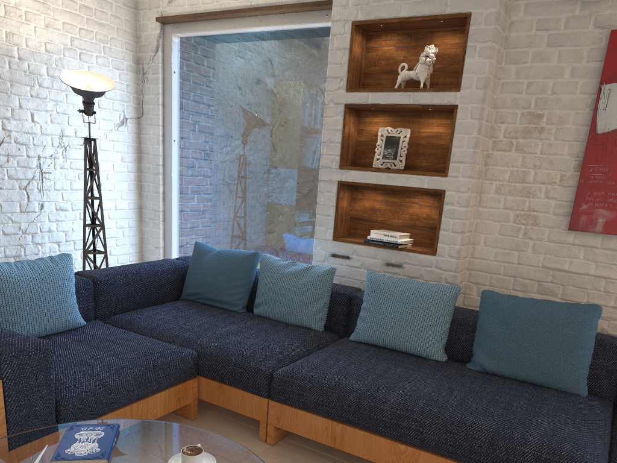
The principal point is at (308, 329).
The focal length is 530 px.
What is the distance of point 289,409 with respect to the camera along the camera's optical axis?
2486 mm

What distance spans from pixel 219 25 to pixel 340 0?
1100mm

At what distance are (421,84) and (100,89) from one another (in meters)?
2.07

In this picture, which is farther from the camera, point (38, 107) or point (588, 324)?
point (38, 107)

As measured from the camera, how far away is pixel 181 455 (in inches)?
65.4

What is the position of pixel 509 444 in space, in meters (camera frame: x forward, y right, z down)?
(1.98, 0.76, 0.43)

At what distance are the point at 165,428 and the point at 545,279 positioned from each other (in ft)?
7.26

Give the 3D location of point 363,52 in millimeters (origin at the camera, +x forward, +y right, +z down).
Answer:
(3158, 331, -1666)

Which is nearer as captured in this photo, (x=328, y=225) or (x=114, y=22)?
(x=328, y=225)

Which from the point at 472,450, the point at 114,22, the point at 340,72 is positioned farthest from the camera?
the point at 114,22

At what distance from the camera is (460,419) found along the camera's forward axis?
2105 millimetres

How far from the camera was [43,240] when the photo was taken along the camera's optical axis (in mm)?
3750

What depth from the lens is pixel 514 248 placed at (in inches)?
117

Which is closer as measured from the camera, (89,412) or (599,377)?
(89,412)

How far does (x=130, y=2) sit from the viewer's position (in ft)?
12.9

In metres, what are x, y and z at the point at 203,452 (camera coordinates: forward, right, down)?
(1.68, -0.33, 0.39)

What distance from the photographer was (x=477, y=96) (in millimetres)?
2752

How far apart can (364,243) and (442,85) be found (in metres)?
0.99

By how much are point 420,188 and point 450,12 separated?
891 mm

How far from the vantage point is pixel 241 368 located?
258 centimetres

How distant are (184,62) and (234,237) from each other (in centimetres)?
137

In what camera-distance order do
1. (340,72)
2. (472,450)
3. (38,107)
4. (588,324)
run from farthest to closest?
1. (38,107)
2. (340,72)
3. (588,324)
4. (472,450)

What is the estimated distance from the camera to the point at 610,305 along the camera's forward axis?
9.16ft
